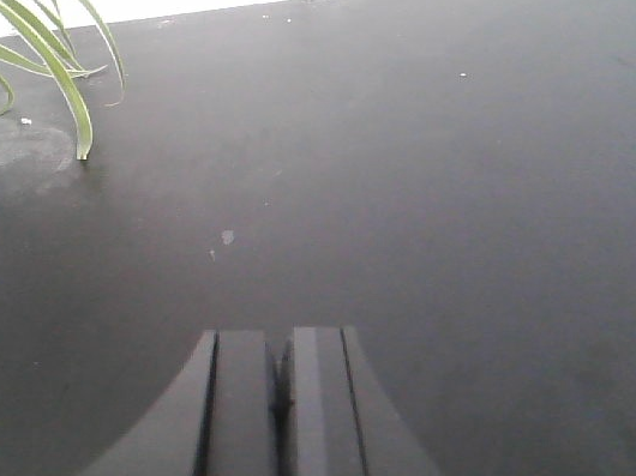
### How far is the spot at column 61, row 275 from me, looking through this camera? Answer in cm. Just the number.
35.4

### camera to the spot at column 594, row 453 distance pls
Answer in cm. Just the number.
23.7

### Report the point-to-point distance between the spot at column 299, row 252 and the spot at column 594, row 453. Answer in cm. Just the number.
17.8

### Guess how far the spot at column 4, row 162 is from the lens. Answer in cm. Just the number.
47.6

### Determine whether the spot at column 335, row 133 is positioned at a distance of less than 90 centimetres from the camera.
yes

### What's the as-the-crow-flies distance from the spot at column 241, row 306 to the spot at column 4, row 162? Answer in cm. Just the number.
28.8

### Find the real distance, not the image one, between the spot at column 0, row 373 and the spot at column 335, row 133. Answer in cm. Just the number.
28.4

